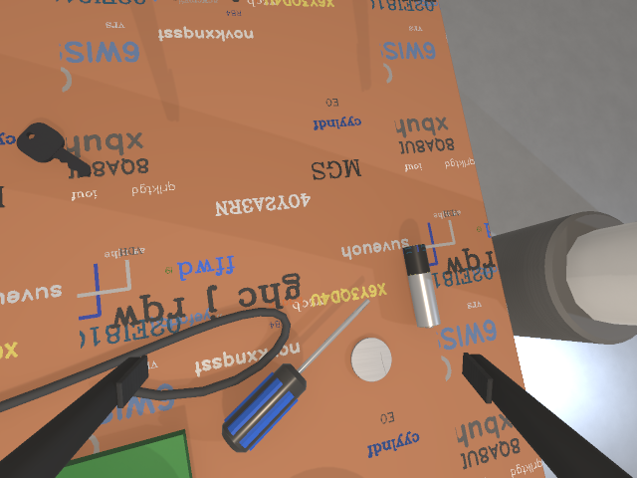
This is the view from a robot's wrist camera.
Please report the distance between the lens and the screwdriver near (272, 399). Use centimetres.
20.1

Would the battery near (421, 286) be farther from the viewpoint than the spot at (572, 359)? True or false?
False

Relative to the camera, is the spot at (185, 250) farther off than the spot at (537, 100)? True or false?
False

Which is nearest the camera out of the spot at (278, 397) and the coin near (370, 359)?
spot at (278, 397)

